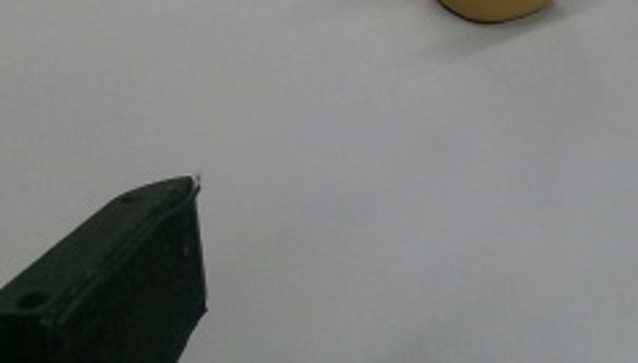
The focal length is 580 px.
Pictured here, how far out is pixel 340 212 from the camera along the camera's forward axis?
0.23 metres

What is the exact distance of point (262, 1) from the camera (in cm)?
35.5

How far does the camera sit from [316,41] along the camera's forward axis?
0.32m

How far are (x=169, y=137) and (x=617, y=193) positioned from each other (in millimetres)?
196

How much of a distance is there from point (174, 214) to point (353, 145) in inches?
7.17

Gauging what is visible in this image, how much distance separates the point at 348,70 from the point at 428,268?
0.13 m

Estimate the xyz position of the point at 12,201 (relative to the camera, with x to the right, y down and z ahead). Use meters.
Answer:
(-0.118, 0.008, 0.240)

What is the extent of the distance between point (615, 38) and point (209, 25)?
0.23 meters

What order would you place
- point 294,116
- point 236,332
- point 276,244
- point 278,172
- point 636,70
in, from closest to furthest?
point 236,332 → point 276,244 → point 278,172 → point 294,116 → point 636,70

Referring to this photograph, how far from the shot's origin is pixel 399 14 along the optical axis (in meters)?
0.34

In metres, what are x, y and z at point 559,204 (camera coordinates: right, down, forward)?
(0.099, 0.009, 0.229)

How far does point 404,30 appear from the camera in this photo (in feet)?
1.08

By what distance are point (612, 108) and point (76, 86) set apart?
0.865 feet

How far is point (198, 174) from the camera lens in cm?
24.8

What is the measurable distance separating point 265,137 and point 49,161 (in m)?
0.09

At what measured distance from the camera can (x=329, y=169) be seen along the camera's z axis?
0.815ft

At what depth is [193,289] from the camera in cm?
8.8

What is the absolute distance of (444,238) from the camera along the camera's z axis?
0.719 ft

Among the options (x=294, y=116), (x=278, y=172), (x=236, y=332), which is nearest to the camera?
(x=236, y=332)

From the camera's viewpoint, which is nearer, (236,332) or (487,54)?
(236,332)

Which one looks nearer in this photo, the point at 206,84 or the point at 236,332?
the point at 236,332

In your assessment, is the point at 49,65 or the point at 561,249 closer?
the point at 561,249

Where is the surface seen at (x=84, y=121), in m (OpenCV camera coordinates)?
(-0.105, -0.027, 0.275)
